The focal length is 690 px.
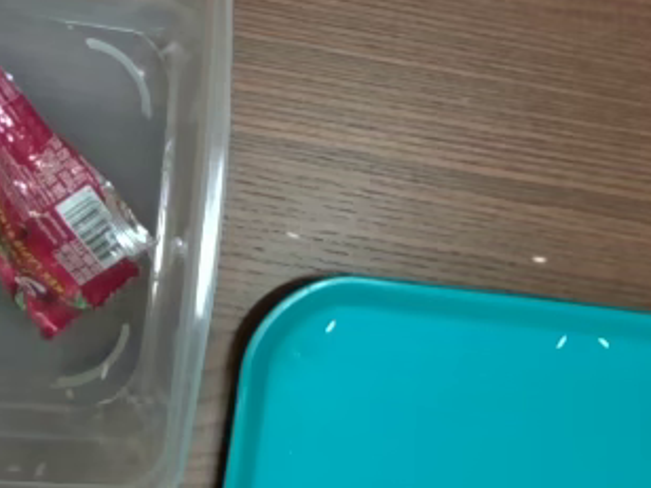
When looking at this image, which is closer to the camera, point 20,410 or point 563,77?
point 20,410

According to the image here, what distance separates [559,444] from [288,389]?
13.6 cm

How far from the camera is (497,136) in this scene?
336mm

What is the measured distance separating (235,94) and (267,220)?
5.8 cm

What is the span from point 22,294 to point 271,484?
13.9 centimetres

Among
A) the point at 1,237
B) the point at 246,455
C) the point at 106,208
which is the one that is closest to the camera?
the point at 1,237

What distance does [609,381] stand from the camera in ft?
1.140

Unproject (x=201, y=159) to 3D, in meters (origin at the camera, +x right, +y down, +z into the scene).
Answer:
(-0.038, -0.026, 0.208)

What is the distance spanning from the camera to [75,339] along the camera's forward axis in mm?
284

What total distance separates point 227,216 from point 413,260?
8.9 cm

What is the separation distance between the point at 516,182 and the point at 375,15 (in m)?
0.102

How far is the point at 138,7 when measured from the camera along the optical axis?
28.8 cm

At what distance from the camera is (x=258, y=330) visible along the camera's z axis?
0.293 meters

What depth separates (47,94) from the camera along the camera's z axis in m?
0.281

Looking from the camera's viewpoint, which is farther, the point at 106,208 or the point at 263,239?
the point at 263,239

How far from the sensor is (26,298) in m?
0.256

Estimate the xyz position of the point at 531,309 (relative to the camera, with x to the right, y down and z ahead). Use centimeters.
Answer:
(9.3, 3.0, 32.7)

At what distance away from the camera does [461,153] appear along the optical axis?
331mm

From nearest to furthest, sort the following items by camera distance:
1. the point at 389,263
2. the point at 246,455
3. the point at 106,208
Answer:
1. the point at 106,208
2. the point at 246,455
3. the point at 389,263

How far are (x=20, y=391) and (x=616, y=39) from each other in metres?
0.320

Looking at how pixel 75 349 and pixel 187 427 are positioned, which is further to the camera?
pixel 75 349

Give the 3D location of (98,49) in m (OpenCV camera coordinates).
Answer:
(-0.097, -0.083, 0.287)

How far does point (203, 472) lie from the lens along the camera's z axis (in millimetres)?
301
